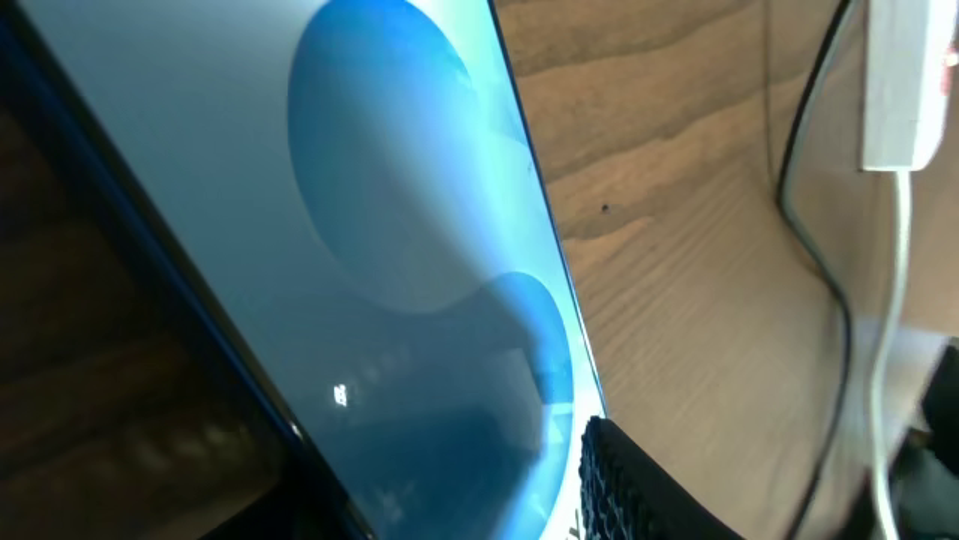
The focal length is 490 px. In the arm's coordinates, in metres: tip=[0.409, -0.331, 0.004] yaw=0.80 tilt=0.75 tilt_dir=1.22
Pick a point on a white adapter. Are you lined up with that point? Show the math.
White adapter: pixel (910, 53)
Going straight down, the gripper lands at: (432, 414)
Offset right in the picture: about 0.256 m
Offset up in the picture: about 0.114 m
Picture right, in the arm's axes = (cos(yaw), sin(yaw)) = (cos(0.80), sin(0.80)) = (0.697, 0.717)
Picture up, in the arm's axes = (-sin(yaw), cos(yaw)) = (-0.717, 0.697)
Move = offset right * picture right + offset up * picture up = 0.256 * (0.697, 0.717) + 0.114 * (-0.717, 0.697) = (0.097, 0.263) m
Goal = tip + move = (0.409, -0.331) + (0.097, 0.263) = (0.506, -0.068) m
Distance to move = sqrt(0.097^2 + 0.263^2) = 0.280 m
Lined up (within 0.02 m)? 0.280 >= 0.02, so no
